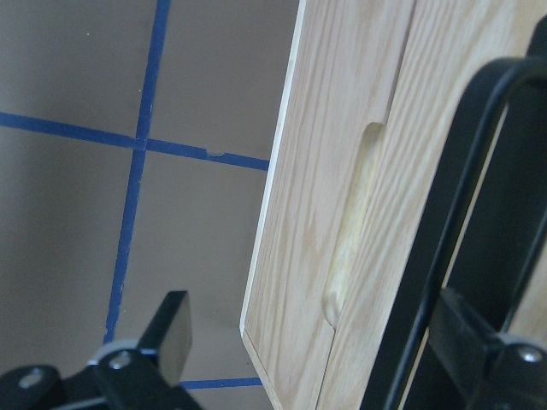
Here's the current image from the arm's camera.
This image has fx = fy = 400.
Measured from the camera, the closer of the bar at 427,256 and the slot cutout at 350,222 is the bar.
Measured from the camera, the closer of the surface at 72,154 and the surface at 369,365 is the surface at 369,365.
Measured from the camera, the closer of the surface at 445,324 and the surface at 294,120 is the surface at 445,324.
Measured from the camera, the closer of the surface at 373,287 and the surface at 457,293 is the surface at 457,293.
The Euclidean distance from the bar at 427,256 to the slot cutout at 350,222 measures 4.3 inches.
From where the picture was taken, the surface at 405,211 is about 7.4 inches away.
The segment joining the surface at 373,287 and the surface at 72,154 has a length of 9.8 inches.
